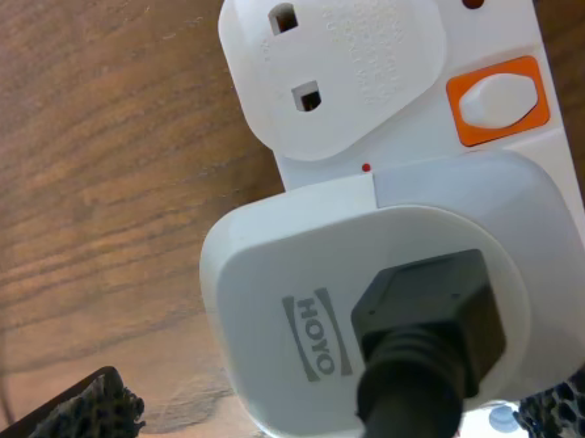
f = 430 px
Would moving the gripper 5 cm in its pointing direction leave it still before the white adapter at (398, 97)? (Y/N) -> N
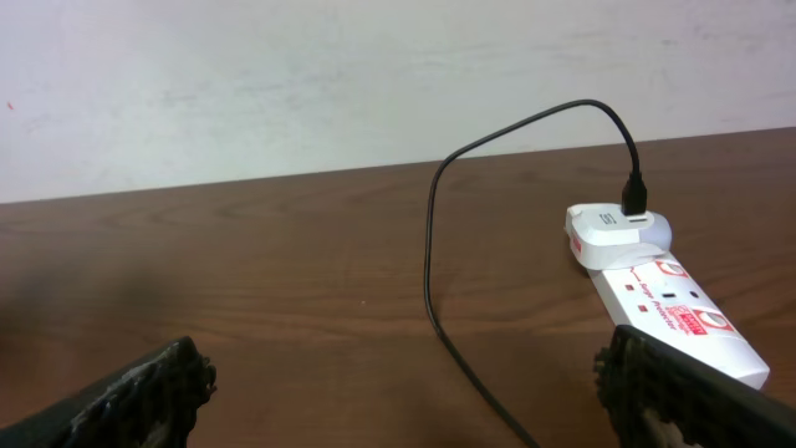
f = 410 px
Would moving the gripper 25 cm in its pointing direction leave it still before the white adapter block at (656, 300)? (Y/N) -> N
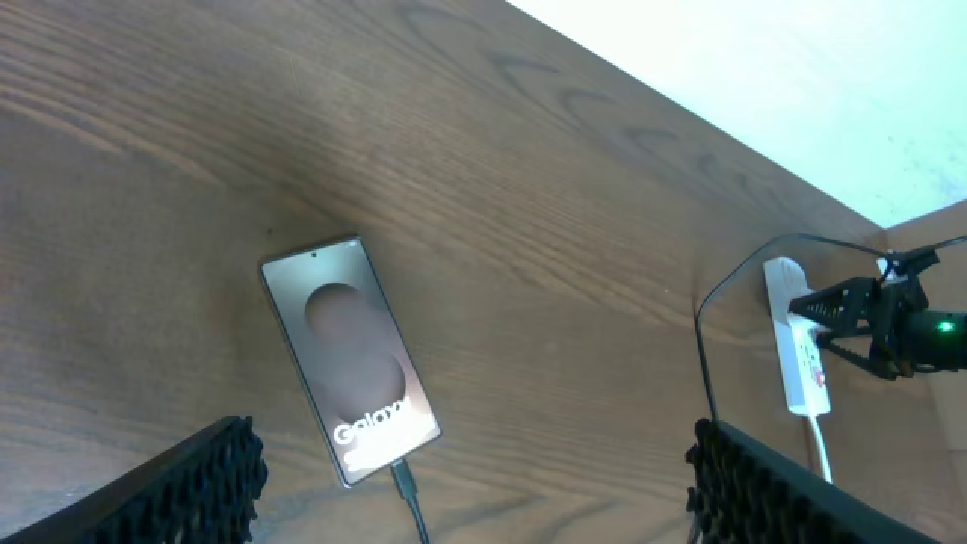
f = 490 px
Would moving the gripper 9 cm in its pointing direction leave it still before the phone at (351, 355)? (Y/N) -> Y
